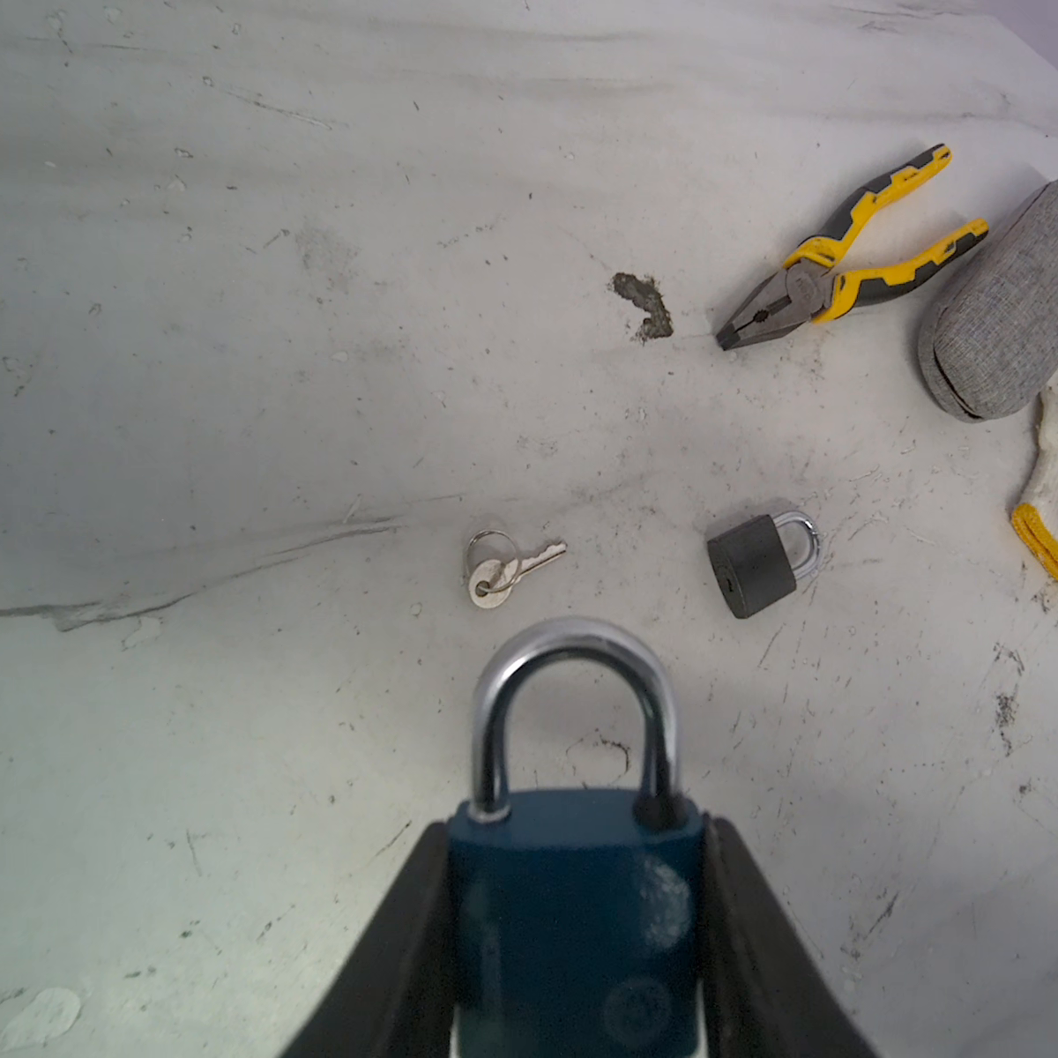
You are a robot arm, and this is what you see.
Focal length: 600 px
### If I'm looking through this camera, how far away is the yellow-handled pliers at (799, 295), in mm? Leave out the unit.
257

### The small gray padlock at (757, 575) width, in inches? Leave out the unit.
1.3

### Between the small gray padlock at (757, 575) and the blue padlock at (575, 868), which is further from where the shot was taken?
small gray padlock

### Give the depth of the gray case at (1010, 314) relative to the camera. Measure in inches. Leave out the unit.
10.8

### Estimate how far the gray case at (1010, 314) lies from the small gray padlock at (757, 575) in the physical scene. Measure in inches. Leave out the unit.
6.9

